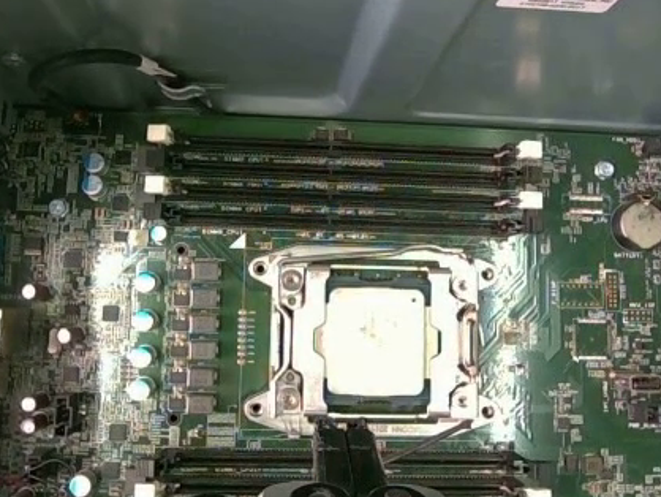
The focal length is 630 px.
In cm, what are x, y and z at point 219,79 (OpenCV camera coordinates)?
(-4.2, -6.4, 23.5)

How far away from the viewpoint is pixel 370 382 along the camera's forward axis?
25.2 centimetres

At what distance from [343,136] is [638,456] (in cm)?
18.3

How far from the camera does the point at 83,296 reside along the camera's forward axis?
0.821 ft

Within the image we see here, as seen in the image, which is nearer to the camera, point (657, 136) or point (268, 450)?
point (268, 450)

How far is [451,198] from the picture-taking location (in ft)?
0.871

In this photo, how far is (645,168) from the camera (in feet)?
0.917

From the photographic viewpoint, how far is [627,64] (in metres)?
0.207

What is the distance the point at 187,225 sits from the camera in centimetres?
25.6

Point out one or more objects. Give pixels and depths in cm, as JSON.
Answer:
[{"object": "socket", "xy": [282, 322], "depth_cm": 25.4}, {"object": "cpu", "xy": [373, 339], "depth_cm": 25.3}]

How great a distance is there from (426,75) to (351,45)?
0.033m

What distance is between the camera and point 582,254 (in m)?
0.273

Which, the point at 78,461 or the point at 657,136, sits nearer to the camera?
the point at 78,461

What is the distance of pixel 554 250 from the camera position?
272 millimetres

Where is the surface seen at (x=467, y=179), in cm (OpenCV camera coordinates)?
(5.8, -2.9, 26.7)

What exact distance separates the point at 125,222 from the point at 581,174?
19.6cm

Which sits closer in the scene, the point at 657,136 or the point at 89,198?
the point at 89,198

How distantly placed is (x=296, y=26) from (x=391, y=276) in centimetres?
11.0
